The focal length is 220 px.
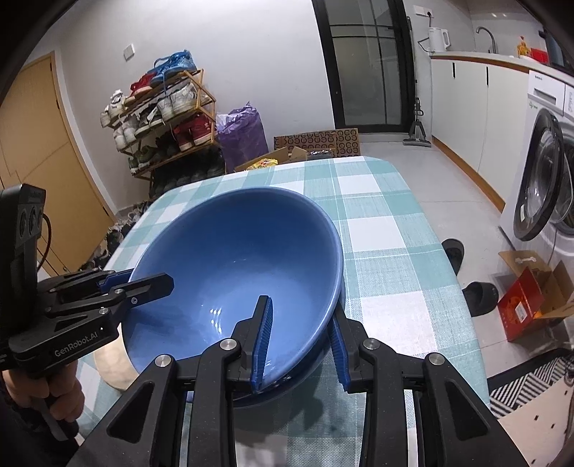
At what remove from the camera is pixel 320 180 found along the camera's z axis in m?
0.45

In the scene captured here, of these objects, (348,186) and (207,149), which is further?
(207,149)

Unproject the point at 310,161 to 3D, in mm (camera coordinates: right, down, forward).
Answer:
(33, -220, 531)

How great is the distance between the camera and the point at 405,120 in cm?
156.0

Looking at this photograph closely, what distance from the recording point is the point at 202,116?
0.93m

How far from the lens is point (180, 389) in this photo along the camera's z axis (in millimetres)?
62

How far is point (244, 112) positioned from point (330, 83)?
102.2cm

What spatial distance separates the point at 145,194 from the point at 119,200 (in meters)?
0.42

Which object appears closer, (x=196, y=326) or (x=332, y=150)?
(x=196, y=326)

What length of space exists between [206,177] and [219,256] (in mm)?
1096

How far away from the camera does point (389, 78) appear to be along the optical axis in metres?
1.31

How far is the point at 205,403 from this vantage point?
1.88 inches

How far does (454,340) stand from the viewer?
6.87 inches

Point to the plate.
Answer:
[111,363]

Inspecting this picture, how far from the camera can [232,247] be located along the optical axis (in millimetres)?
207

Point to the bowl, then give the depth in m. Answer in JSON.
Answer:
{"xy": [233, 259], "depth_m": 0.209}

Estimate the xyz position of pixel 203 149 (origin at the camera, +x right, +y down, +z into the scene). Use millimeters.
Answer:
(-610, -644, 1240)

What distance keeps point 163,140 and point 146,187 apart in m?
0.68

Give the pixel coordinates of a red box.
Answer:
[531,305]
